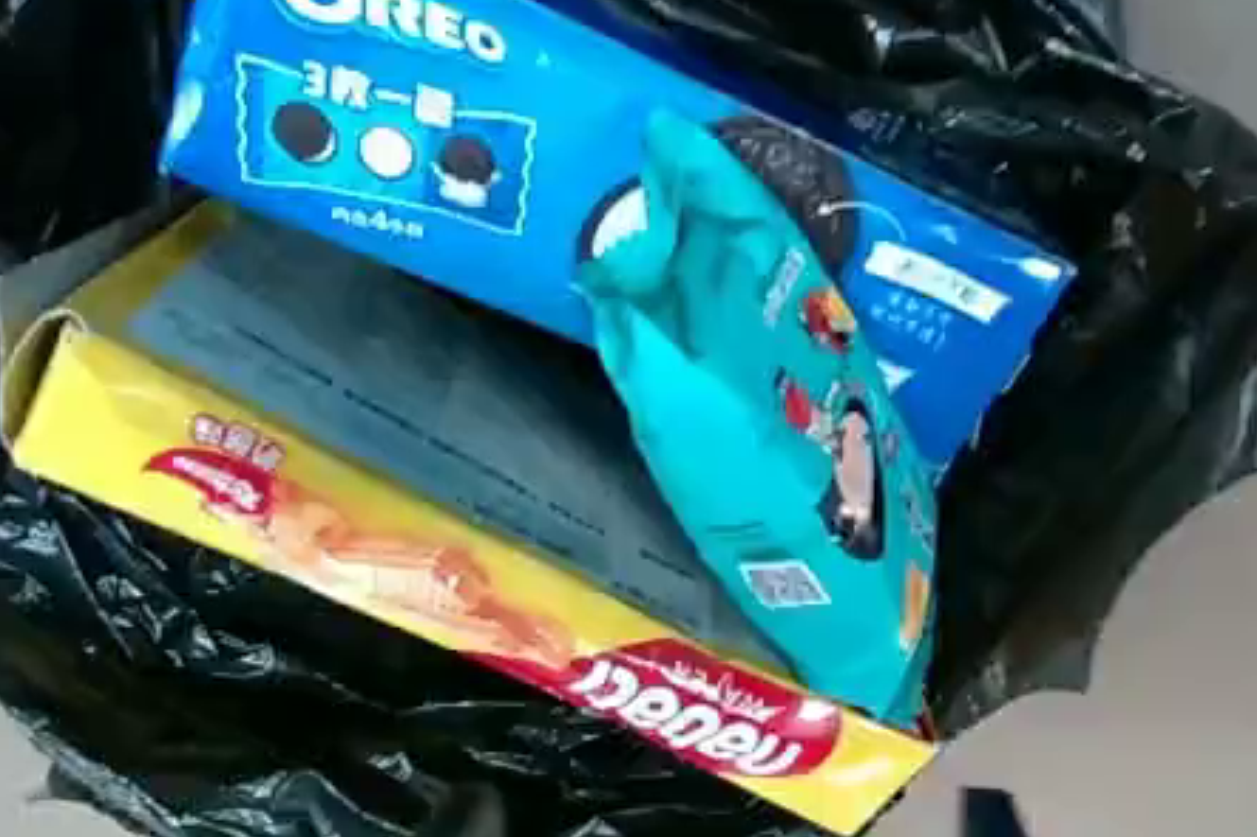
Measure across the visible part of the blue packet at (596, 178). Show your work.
Physical span ≈ 6.2 cm
Opposite edges: (534, 321), (659, 35)
Apparent span = √((659 - 534)² + (321 - 35)²) = 312 px
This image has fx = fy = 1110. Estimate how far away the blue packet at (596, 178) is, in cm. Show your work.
Distance = focal length · physical span / apparent span = 1110 · 6.2 / 312 = 22.1 cm
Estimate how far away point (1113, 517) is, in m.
0.268
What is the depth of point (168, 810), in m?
0.291
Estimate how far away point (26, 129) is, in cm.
21.7
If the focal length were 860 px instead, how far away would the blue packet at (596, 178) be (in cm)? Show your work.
Distance = focal length · physical span / apparent span = 860 · 6.2 / 312 = 17.1 cm
